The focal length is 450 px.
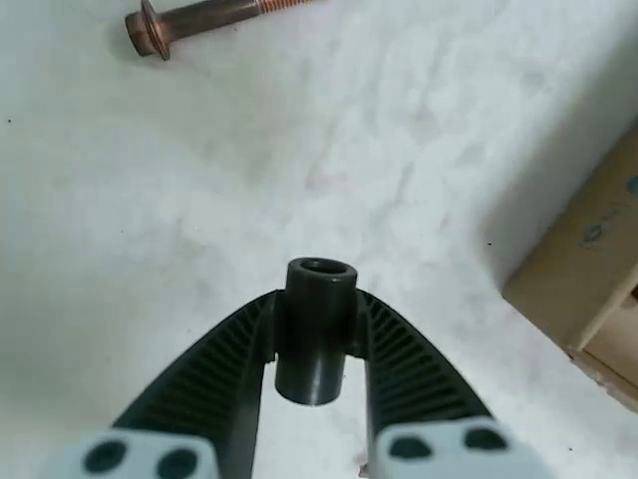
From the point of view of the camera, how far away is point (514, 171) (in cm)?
18.2

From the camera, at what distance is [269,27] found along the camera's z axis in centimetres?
16.8

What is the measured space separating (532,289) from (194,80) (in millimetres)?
151

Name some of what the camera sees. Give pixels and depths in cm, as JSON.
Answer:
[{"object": "black sleeve", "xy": [317, 340], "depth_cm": 12.3}]

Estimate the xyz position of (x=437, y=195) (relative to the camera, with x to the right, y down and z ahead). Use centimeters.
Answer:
(4.4, -1.8, 18.3)

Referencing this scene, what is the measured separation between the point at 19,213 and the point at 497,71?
0.637 feet

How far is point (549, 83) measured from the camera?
0.177m

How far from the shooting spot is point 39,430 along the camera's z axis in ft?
0.632

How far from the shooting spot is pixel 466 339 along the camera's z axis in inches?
7.68

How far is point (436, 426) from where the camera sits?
0.260 feet

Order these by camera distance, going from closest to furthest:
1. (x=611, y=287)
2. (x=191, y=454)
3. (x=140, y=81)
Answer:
1. (x=191, y=454)
2. (x=611, y=287)
3. (x=140, y=81)

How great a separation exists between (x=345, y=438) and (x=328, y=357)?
95 millimetres

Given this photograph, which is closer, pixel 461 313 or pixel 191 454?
pixel 191 454

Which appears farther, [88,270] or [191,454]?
[88,270]

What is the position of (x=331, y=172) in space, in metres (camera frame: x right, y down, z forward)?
(0.001, -0.027, 0.179)

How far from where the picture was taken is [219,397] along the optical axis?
9.0 cm

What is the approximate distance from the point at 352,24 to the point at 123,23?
0.085 meters

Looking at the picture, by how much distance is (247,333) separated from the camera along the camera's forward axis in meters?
0.112
